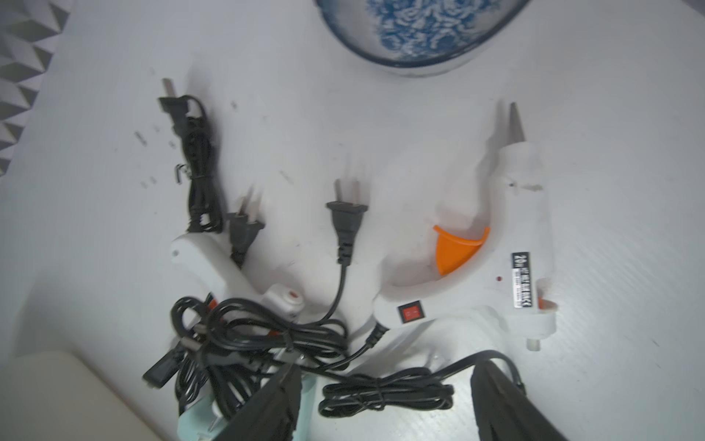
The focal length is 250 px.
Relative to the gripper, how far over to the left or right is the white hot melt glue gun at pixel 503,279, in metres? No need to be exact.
Right 0.08 metres

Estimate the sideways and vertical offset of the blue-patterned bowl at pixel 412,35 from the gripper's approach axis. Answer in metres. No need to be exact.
Right 0.03 metres / up 0.12 metres

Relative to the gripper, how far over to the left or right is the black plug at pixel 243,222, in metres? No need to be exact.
Left 0.10 metres

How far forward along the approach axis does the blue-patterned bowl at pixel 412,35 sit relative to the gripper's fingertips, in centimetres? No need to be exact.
14 centimetres

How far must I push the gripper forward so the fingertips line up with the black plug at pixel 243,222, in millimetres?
112 millimetres

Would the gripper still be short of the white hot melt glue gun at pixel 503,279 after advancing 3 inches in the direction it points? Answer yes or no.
No

